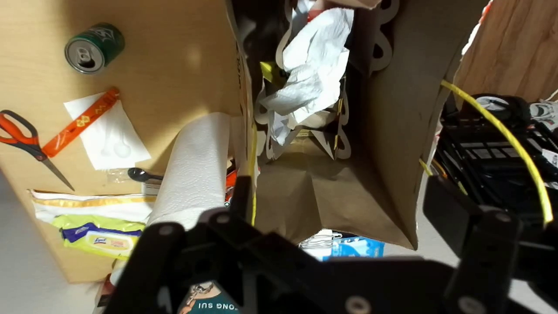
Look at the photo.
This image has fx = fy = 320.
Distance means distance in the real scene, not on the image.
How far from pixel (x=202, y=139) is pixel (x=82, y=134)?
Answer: About 10.5 inches.
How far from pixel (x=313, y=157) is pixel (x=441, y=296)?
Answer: About 16.2 inches.
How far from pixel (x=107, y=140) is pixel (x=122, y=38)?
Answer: About 8.5 inches.
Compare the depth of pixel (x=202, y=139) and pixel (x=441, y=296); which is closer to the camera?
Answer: Pixel (x=441, y=296).
